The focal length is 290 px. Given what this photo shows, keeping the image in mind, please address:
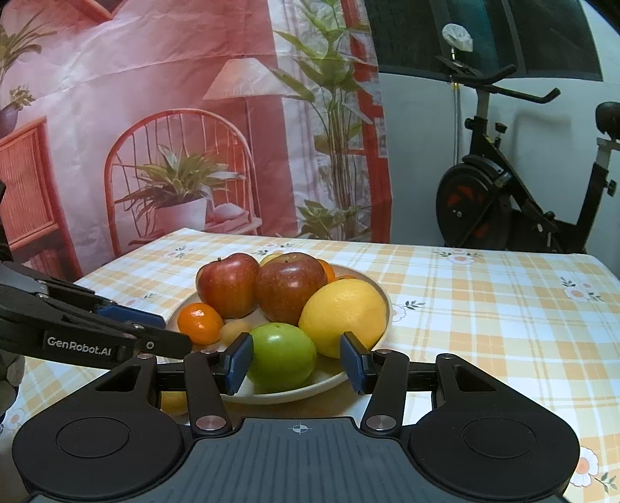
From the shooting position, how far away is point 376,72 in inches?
32.03

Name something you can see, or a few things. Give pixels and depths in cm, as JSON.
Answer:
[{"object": "yellow citrus", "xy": [343, 315], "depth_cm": 18.5}, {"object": "printed backdrop", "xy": [174, 116], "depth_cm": 61.2}, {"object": "mandarin", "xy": [199, 323], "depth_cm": 23.3}, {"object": "green apple", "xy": [281, 355], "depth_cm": 16.8}, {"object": "pale plate", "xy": [330, 381], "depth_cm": 16.1}]

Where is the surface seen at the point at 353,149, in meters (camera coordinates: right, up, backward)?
(0.189, 0.397, -0.881)

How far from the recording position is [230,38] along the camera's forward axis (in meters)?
0.586

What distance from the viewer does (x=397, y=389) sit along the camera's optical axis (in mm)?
71

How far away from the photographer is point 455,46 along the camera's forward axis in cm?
107.8

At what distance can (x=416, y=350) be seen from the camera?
20.7 centimetres

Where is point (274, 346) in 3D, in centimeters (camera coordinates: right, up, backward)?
(-1.3, -4.6, -17.1)

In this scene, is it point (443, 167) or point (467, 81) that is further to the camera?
point (443, 167)

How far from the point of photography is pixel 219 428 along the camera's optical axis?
5.6cm

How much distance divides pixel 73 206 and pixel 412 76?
1580 mm

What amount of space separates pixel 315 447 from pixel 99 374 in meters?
0.260

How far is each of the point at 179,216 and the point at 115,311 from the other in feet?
1.905

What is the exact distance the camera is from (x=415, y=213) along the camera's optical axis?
1447 millimetres

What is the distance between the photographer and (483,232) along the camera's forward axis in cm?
107.2

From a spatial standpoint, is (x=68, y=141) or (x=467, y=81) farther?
(x=467, y=81)

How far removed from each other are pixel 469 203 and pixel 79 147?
1.426 meters
